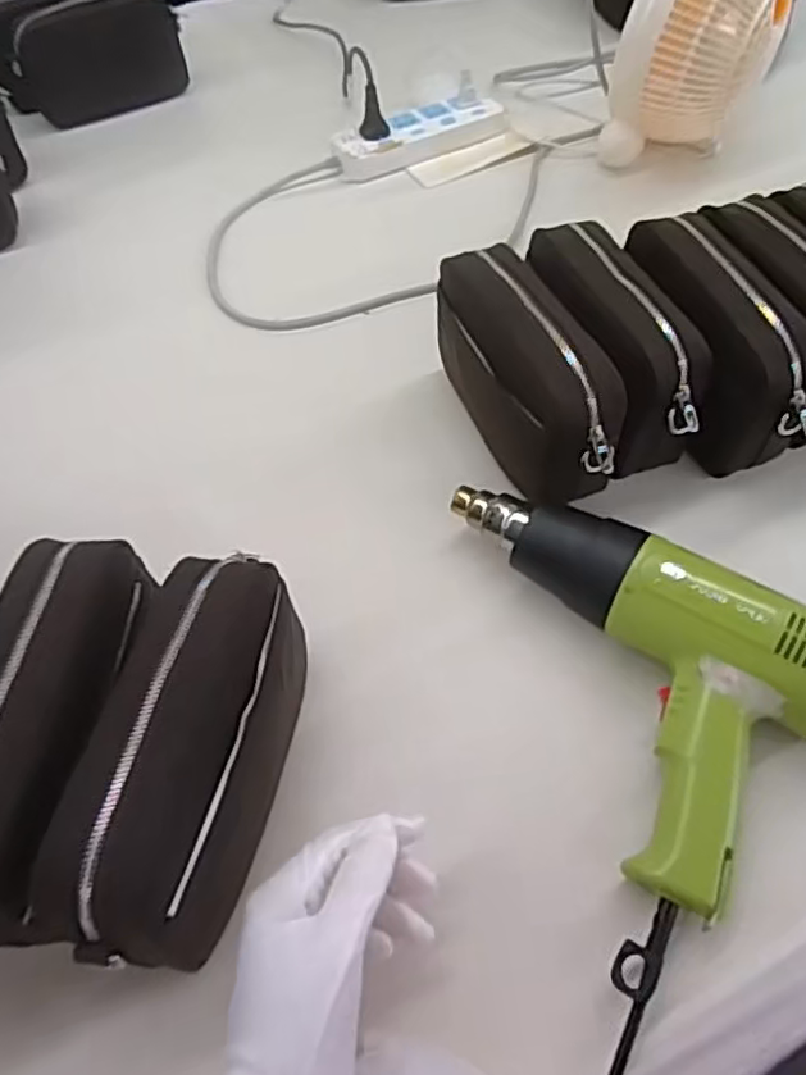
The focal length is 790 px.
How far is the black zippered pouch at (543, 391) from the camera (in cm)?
57.9
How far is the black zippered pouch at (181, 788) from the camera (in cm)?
42.2
